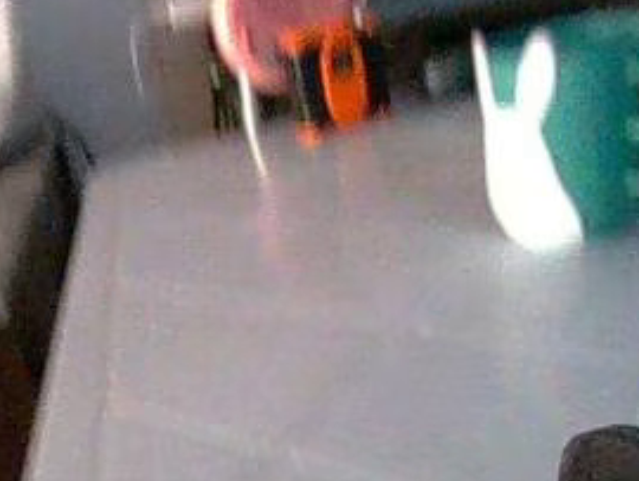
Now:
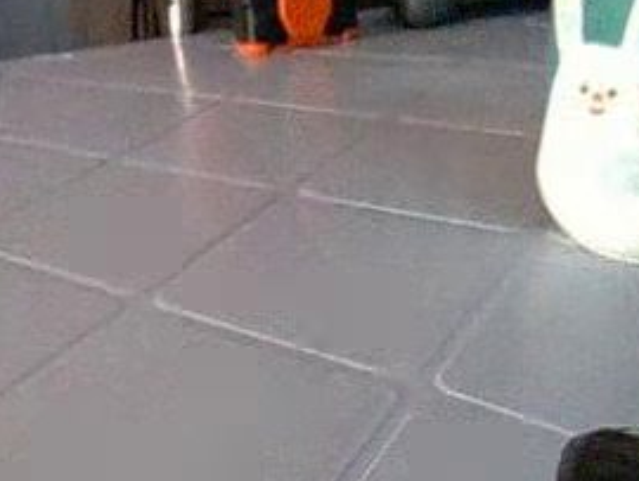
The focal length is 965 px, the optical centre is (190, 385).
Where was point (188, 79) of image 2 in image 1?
[262, 162]
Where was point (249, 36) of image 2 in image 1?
[306, 124]
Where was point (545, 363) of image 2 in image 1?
[485, 309]
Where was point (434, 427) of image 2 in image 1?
[412, 349]
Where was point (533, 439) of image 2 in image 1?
[470, 347]
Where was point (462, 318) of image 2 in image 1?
[439, 292]
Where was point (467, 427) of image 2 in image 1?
[432, 346]
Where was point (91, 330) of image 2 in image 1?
[204, 325]
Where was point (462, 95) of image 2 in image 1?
[465, 152]
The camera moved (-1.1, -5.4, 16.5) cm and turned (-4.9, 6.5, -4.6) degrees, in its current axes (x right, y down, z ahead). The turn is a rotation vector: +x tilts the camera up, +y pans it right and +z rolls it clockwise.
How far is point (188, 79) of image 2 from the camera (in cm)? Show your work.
Same point in image 1: (262, 162)
Lens distortion: small
Without the rotation = (262, 162) rotated by (4.9, -6.5, 4.6) degrees = (174, 76)
Disparity in x = 174 − 188 = -14 px
Pixels from centre = 174 − 190 = -16 px
Depth = (focal length × move right − pixels from centre × move ahead) / disparity = (965 × (-1.1) − (-16) × 16.5) / (-14) = (-1061.5 − (-264)) / (-14) = -797.5 / (-14) = 57.0 cm
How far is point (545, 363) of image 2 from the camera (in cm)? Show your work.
Same point in image 1: (485, 309)
Lens distortion: small
Without the rotation = (485, 309) rotated by (4.9, -6.5, 4.6) degrees = (379, 248)
Disparity in x = 379 − 545 = -166 px
Pixels from centre = 379 − 190 = 189 px
Depth = (focal length × move right − pixels from centre × move ahead) / disparity = (965 × (-1.1) − 189 × 16.5) / (-166) = (-1061.5 − 3118.5) / (-166) = -4180 / (-166) = 25.2 cm
